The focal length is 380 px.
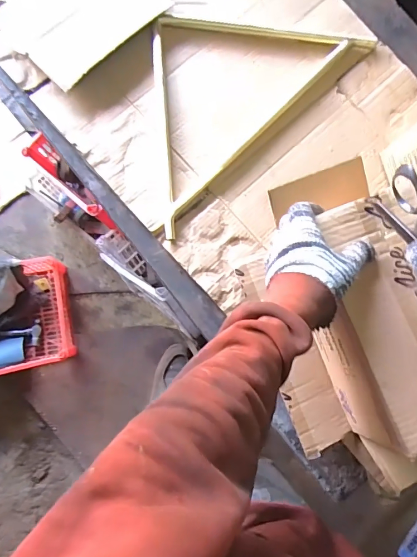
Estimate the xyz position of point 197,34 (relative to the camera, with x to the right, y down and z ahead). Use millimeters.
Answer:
(-17, -389, 600)

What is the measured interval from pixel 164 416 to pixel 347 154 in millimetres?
522

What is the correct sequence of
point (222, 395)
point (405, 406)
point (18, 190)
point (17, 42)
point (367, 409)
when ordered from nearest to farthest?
point (222, 395), point (405, 406), point (367, 409), point (17, 42), point (18, 190)

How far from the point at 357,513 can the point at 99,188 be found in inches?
55.75

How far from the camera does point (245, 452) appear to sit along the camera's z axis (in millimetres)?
302

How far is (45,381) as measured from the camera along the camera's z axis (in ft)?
3.837

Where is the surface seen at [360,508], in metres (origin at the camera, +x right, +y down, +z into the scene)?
(0.543, 0.819, 1.336)

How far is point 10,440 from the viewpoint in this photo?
115.5cm

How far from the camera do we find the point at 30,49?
0.564 metres

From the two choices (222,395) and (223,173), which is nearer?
(222,395)

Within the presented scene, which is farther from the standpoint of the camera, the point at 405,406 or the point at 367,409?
the point at 367,409

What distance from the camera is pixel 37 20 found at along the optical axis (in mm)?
566

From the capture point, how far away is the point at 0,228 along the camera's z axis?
119.8 cm

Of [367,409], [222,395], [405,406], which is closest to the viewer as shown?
[222,395]

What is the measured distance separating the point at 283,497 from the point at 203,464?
0.554m

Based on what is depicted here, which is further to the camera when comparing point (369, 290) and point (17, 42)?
point (17, 42)

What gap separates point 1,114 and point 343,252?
118.5 centimetres

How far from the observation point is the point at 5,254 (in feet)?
3.989

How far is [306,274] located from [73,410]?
41.71 inches

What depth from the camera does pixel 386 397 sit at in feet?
1.432

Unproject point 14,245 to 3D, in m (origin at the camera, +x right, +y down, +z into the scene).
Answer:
(-0.627, -0.107, 1.214)

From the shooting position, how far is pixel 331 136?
0.613 meters

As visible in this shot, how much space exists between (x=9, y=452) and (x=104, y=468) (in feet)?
3.730
